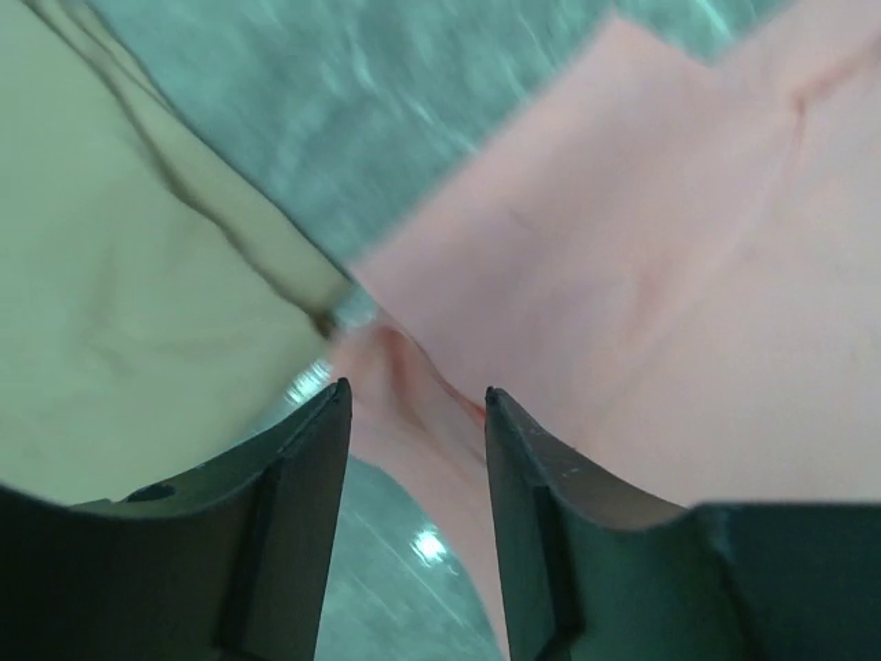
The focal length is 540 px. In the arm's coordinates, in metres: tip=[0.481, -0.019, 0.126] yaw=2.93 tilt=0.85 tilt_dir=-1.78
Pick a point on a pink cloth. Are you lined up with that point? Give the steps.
Pink cloth: pixel (650, 262)
Spot straight below the gripper: (428, 364)
Error right in the picture ≈ 0.106 m
Error up in the picture ≈ 0.050 m
Picture right, in the arm's axes = (cos(yaw), sin(yaw)) = (cos(2.93), sin(2.93)) = (-0.978, 0.210)
Picture up, in the arm's axes = (-sin(yaw), cos(yaw)) = (-0.210, -0.978)
Move = error right × picture right + error up × picture up = 0.106 × (-0.978, 0.210) + 0.050 × (-0.210, -0.978) = (-0.114, -0.027) m
New position = tip + move = (0.481, -0.019) + (-0.114, -0.027) = (0.367, -0.046) m
Distance to move = √((-0.114)² + (-0.027)²) = 0.117 m
Lined up (within 0.02 m)? 0.117 ≥ 0.02, so no
